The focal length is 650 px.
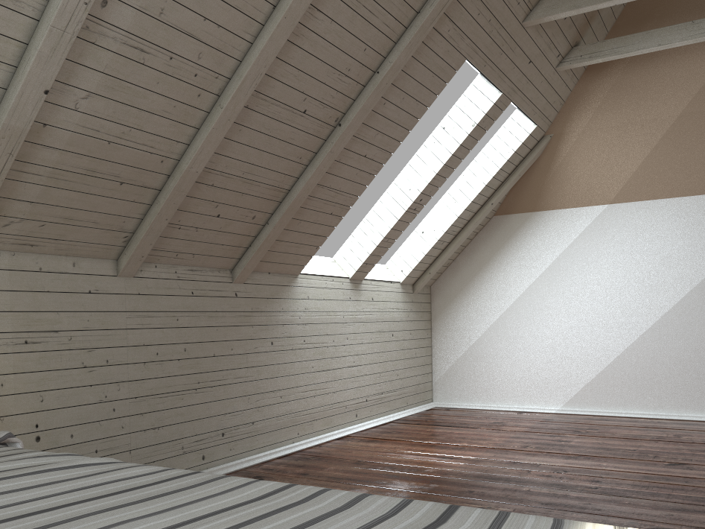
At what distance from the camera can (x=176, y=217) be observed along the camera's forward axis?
234 cm

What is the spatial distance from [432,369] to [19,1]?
3551 mm

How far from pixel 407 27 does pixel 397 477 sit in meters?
1.68

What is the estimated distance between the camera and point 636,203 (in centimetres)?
397

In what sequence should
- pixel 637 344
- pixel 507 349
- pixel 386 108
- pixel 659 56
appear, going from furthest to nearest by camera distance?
pixel 507 349 → pixel 637 344 → pixel 659 56 → pixel 386 108

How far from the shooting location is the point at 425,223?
4136 millimetres

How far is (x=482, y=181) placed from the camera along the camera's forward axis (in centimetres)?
396

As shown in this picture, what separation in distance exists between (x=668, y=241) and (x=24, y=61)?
11.4 ft

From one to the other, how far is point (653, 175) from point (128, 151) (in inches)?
120

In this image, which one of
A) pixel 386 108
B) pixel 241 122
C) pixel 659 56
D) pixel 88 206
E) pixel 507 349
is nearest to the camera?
pixel 88 206

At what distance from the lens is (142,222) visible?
7.34ft

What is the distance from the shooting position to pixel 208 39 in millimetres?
1917

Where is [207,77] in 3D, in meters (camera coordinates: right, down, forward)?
(-0.43, -0.54, 2.01)

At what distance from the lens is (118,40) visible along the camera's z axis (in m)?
1.74

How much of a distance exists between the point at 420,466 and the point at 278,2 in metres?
1.81

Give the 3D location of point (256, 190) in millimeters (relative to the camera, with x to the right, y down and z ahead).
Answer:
(-364, -276, 2537)

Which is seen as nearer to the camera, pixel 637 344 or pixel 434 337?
pixel 637 344

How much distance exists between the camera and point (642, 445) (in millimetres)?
3019

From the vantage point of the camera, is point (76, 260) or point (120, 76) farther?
point (76, 260)

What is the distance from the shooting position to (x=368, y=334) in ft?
12.5

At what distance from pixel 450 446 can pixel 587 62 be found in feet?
6.62

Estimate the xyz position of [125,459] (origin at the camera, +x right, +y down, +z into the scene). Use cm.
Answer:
(-80, 68, 224)

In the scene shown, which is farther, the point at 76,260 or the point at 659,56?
the point at 659,56
